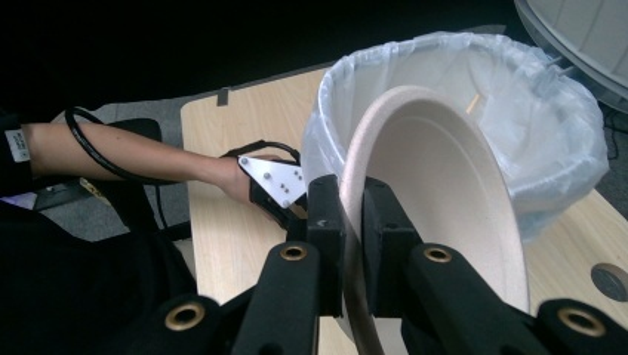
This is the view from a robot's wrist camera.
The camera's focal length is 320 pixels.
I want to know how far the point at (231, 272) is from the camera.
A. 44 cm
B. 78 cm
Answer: A.
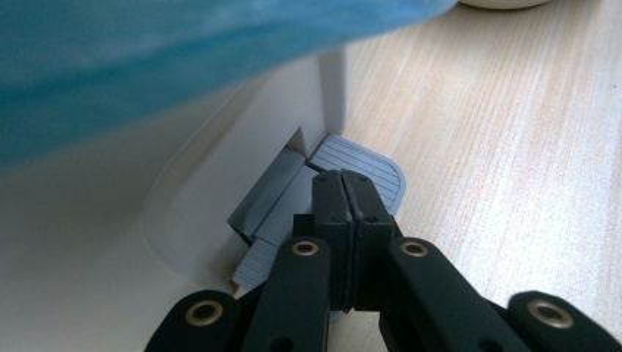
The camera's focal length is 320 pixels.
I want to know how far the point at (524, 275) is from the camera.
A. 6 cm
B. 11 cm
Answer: B.
